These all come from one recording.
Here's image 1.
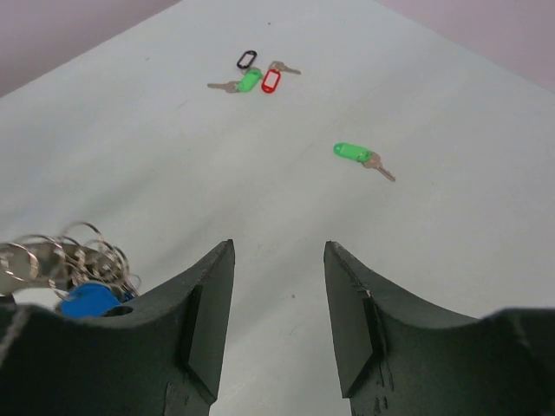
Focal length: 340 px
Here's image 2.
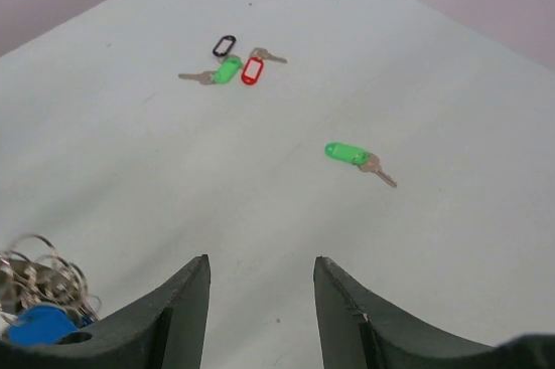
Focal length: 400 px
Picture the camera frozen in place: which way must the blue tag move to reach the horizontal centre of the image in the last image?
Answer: Right
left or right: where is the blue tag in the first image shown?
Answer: Left
